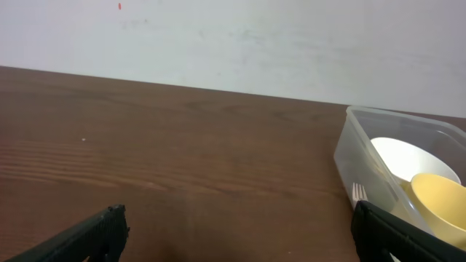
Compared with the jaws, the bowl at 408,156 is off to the right.
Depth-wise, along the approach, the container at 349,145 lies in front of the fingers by 9 inches.
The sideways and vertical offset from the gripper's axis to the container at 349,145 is 7 inches to the right and 4 inches down.
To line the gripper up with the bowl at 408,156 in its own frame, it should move 11 inches to the right and 5 inches down.
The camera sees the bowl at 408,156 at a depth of 15 inches.
